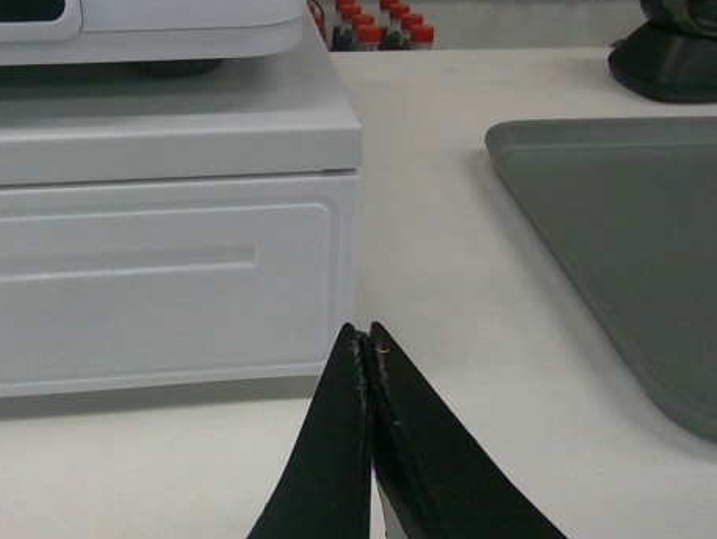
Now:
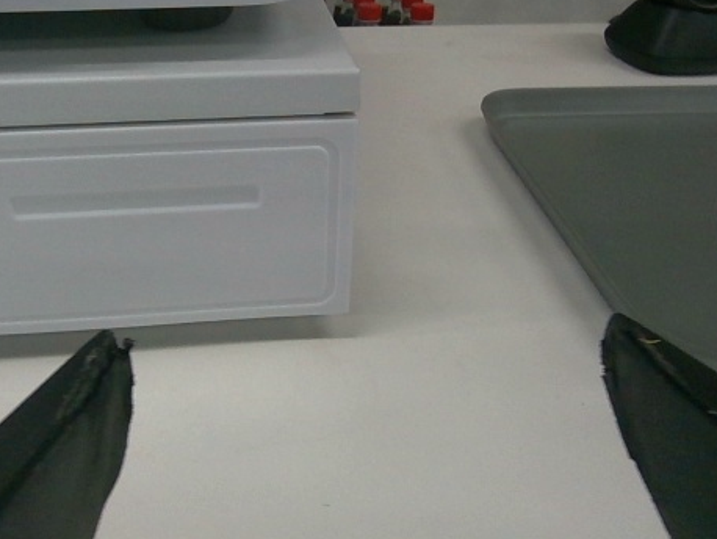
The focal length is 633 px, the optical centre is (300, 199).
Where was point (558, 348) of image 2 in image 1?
[571, 408]
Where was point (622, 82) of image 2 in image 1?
[627, 112]
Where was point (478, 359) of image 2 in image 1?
[486, 421]
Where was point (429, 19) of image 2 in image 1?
[429, 41]
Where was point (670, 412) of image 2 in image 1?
on the gripper
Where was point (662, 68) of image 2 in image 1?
[668, 96]
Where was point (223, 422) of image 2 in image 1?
[215, 496]
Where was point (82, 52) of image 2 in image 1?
[66, 104]
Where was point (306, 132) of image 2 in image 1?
[304, 189]
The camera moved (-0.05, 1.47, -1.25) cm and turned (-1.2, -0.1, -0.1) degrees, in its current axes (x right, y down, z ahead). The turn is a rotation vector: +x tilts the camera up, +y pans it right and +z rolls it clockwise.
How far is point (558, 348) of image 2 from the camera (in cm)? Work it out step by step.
Match in image 1: (571, 408)
Lens distortion: small
With the camera's turn undone = (571, 408) rotated by (1.2, 0.1, 0.1) degrees = (570, 394)
Parallax in y = 394 − 348 = 46 px
Pixels from centre = 394 − 199 = 195 px
Depth = (focal length × move down − pixels from centre × move ahead) / parallax = (633 × 1.47 − 195 × (-1.25)) / 46 = (930.51 − (-243.75)) / 46 = 1174.26 / 46 = 25.5 cm
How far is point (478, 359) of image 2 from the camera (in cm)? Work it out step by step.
Match in image 1: (486, 421)
Lens distortion: small
With the camera's turn undone = (486, 421) rotated by (1.2, 0.1, 0.1) degrees = (486, 407)
Parallax in y = 407 − 359 = 48 px
Pixels from centre = 407 − 199 = 208 px
Depth = (focal length × move down − pixels from centre × move ahead) / parallax = (633 × 1.47 − 208 × (-1.25)) / 48 = (930.51 − (-260)) / 48 = 1190.51 / 48 = 24.8 cm
